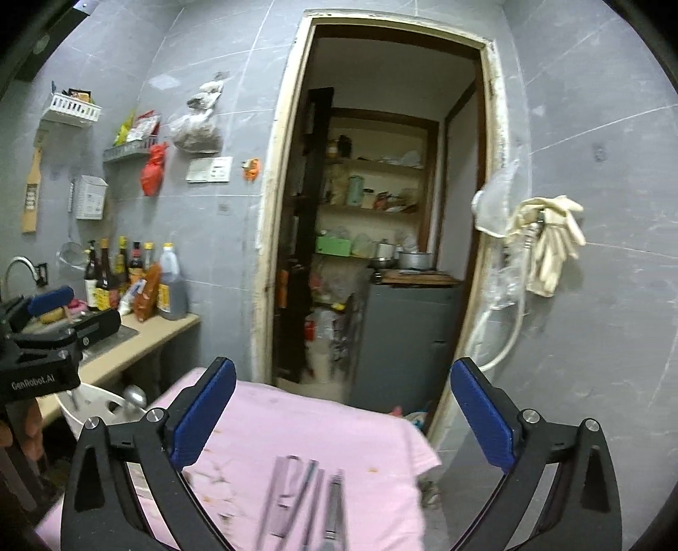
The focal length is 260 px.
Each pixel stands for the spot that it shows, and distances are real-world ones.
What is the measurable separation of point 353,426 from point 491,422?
42.5 cm

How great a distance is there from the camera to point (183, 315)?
0.77 meters

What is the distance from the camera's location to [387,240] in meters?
2.07

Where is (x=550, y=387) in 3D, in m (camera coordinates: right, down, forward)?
(0.534, 0.261, 0.467)

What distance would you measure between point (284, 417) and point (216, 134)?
809 mm

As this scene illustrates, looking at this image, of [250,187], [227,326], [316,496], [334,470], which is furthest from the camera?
[227,326]

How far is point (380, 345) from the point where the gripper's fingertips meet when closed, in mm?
1095

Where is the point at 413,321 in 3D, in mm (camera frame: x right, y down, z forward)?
(333, 167, 1162)

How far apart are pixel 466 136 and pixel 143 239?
5.744ft

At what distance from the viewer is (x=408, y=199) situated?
1970mm

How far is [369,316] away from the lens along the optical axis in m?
1.15

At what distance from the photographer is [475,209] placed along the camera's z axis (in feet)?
2.20

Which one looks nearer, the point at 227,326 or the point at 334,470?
the point at 334,470

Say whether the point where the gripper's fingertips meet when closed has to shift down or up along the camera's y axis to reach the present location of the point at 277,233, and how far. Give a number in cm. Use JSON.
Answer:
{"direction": "up", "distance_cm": 20.5}

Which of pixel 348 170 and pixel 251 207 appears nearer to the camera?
pixel 251 207

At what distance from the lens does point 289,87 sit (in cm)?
66.1

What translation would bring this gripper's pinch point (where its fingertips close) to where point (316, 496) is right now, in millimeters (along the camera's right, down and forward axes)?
(-35, 257, 144)

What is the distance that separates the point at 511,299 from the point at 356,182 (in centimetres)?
162.8

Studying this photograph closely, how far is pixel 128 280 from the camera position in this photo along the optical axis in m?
0.75

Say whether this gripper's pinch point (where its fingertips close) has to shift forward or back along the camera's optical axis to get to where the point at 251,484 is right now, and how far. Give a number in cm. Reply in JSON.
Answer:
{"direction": "forward", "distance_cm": 14.4}

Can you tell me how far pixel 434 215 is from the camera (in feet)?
6.03

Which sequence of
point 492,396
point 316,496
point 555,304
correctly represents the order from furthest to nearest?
1. point 555,304
2. point 316,496
3. point 492,396

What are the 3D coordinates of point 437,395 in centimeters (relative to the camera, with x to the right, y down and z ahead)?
(39.0, 44.5, 94.1)

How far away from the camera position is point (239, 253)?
0.78 m

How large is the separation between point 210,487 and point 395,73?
2.38m

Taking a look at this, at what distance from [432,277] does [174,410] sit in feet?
4.10
